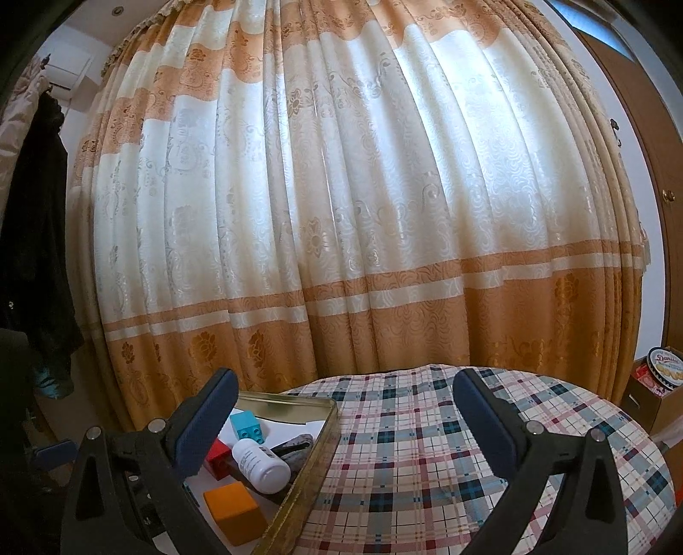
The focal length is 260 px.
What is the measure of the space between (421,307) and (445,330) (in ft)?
0.215

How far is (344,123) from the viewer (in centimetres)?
47.3

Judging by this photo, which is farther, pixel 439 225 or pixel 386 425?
pixel 439 225

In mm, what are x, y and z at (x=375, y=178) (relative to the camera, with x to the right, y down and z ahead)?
(62, -229, 481)

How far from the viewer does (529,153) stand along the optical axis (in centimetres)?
47.6

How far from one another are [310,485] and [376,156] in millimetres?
541

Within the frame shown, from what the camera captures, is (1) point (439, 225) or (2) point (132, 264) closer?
(1) point (439, 225)

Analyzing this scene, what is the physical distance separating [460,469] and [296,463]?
6.38 inches

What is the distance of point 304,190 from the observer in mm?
526

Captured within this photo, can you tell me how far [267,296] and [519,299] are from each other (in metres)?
0.603

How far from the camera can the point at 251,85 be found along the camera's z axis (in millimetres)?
571

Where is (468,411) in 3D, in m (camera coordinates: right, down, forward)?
(0.048, 0.045, 0.085)

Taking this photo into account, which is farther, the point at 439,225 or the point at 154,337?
the point at 154,337

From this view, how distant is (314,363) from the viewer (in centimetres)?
55.2

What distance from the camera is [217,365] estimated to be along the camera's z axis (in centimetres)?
64.2

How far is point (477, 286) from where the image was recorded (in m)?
0.486

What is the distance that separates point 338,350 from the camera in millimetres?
542

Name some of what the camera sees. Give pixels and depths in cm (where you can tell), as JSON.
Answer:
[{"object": "carton", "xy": [644, 404]}, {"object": "plaid tablecloth", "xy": [448, 448], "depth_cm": 23.7}, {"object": "bottle", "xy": [261, 465], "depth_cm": 16.9}, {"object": "tray", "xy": [316, 457], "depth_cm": 21.0}]
